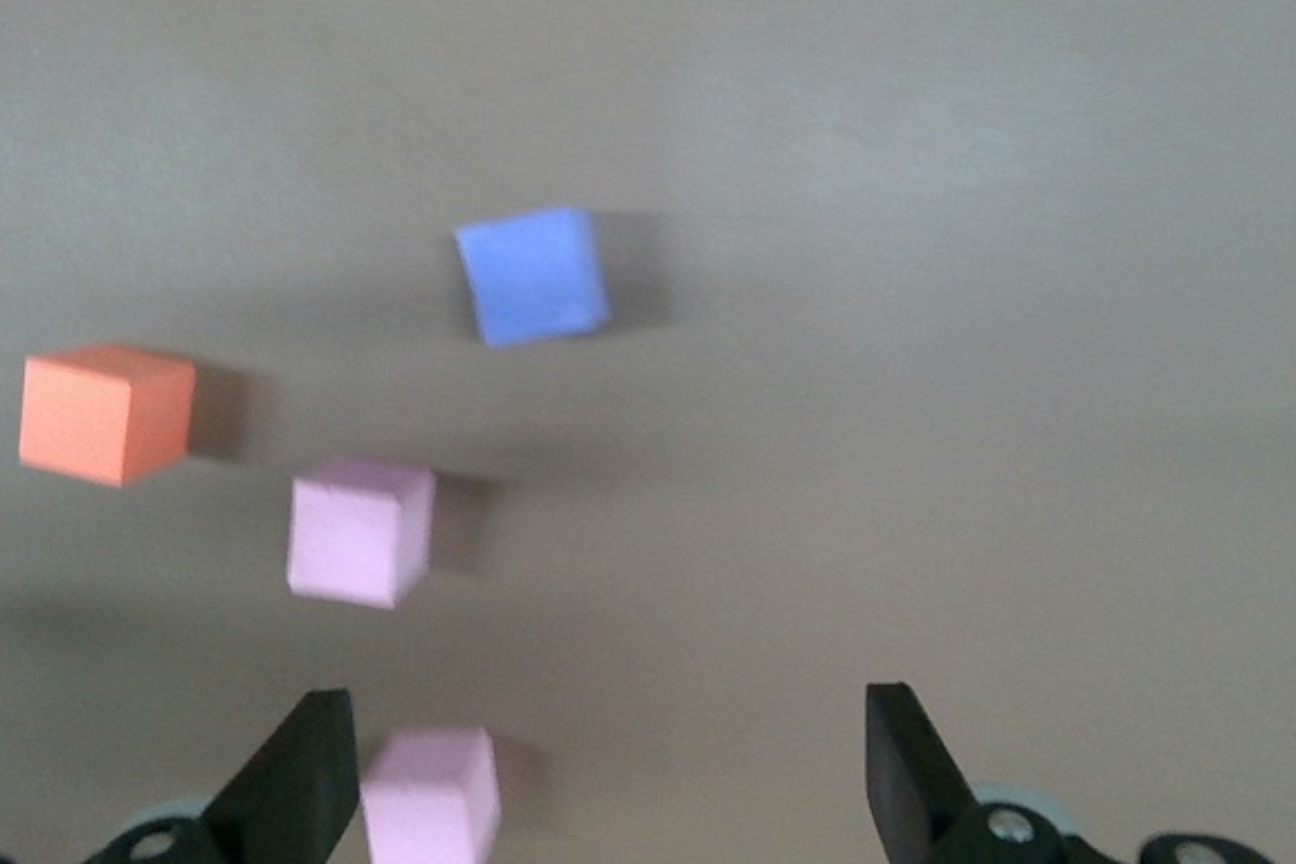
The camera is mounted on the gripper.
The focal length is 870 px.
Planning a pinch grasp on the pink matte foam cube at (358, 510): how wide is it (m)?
0.07 m
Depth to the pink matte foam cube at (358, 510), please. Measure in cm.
47 cm
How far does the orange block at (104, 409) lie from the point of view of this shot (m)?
0.47 m
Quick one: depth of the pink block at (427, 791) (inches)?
20 in
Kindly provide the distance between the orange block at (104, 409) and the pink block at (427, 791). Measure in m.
0.28 m
